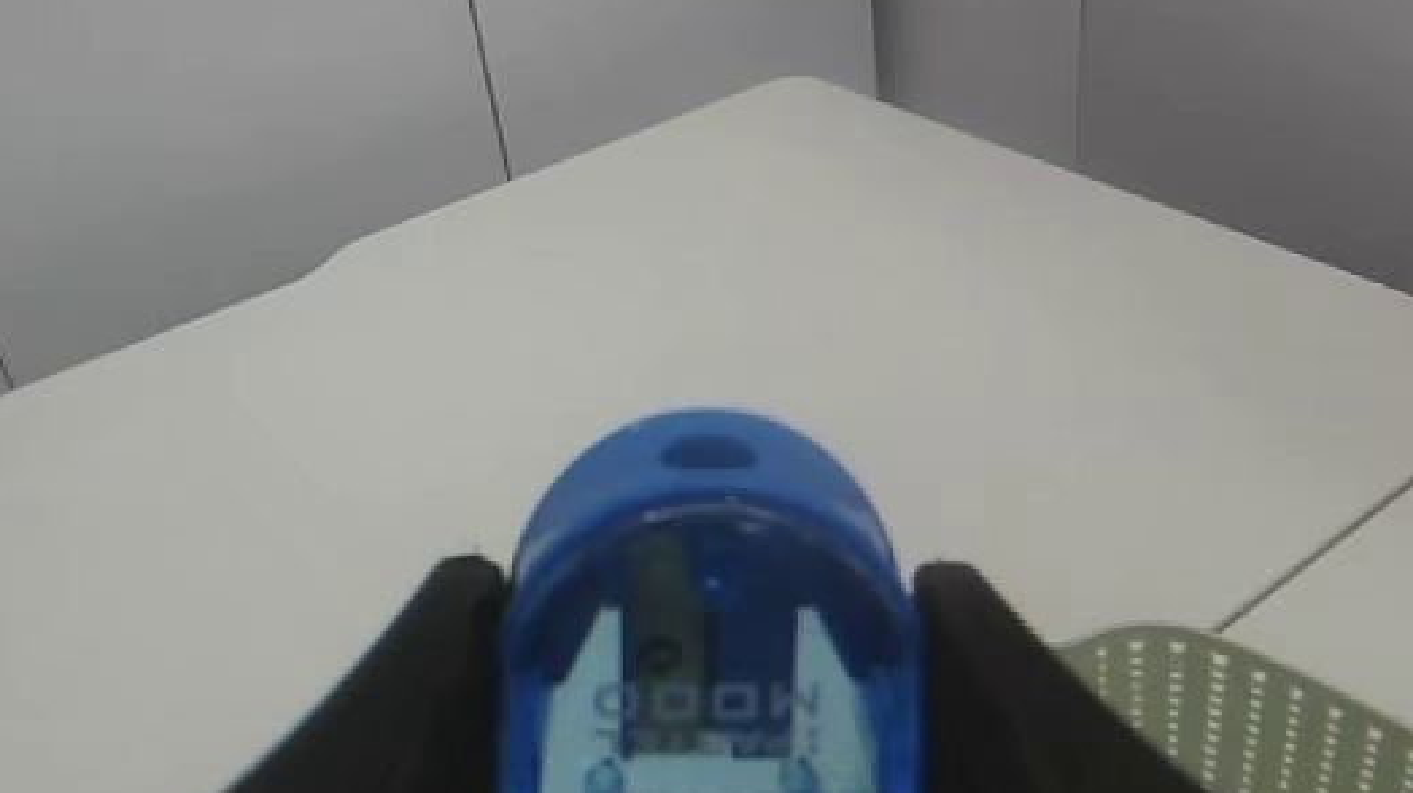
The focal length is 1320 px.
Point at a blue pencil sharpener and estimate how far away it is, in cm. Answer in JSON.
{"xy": [707, 721], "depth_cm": 10.8}
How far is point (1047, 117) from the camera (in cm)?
98.0
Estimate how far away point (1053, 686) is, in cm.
9.4
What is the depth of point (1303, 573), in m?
0.54
